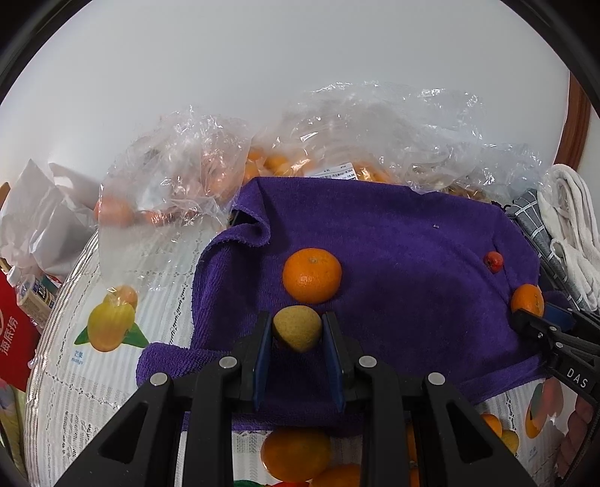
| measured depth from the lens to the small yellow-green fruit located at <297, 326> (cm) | 11 |
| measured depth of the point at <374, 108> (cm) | 23 |
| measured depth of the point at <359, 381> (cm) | 7 |
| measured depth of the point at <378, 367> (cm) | 7 |
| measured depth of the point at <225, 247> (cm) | 15 |
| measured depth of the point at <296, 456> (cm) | 7 |
